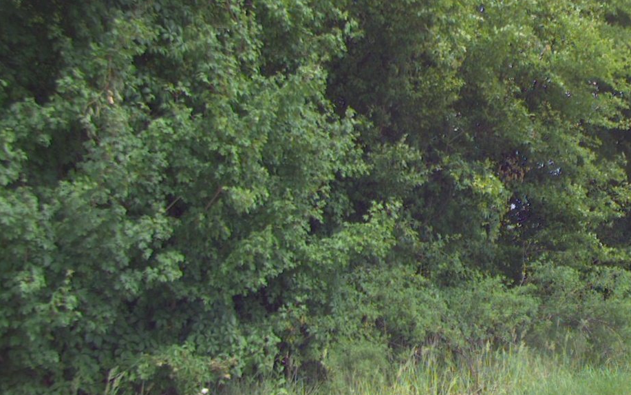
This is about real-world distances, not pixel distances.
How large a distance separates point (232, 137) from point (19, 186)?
1979 mm

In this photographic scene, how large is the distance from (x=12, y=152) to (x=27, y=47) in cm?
121

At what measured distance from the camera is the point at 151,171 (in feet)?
20.5

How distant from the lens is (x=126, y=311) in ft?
22.0

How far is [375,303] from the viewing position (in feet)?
26.7

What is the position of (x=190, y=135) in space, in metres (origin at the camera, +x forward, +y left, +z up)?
(5.79, 1.00, 0.48)

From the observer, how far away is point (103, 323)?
5621mm

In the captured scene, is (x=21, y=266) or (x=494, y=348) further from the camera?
(x=494, y=348)

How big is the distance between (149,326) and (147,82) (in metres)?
2.32

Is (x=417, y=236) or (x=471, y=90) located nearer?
(x=417, y=236)

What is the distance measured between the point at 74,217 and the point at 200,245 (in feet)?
3.94

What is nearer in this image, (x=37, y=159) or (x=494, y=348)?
(x=37, y=159)

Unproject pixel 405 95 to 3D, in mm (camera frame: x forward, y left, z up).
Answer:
(8637, -1155, 1240)

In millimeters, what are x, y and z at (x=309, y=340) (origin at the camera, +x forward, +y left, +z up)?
(7840, 57, -1579)

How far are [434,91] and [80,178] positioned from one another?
14.7ft

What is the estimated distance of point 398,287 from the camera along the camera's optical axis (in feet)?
28.7

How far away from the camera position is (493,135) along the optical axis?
31.3 ft

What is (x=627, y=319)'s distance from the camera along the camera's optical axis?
8165 mm

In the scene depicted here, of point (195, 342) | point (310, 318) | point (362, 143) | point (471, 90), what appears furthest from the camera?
point (471, 90)

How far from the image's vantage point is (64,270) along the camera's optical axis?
5.17m

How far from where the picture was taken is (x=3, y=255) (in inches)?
193

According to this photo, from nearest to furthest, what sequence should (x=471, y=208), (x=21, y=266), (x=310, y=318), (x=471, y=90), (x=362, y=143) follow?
(x=21, y=266), (x=310, y=318), (x=362, y=143), (x=471, y=208), (x=471, y=90)

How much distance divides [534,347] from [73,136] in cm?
607
